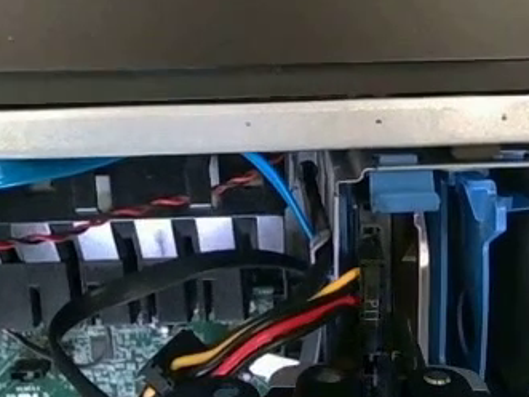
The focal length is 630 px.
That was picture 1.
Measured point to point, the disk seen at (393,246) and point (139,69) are 8 centimeters apart.
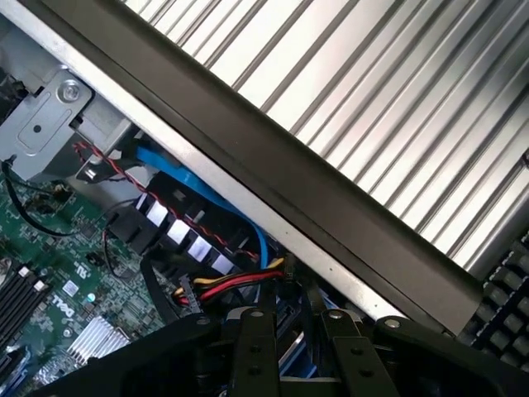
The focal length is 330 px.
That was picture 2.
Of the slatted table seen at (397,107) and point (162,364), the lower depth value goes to point (162,364).
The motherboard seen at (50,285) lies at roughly 32 centimeters from the camera.
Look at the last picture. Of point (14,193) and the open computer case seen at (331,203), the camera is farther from point (14,193).
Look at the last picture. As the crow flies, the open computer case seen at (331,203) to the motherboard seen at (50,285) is 30 centimeters.
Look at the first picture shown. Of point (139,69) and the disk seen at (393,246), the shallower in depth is point (139,69).
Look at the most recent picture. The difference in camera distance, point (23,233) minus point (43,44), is 15 centimeters.
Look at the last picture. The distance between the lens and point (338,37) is 36 centimeters.
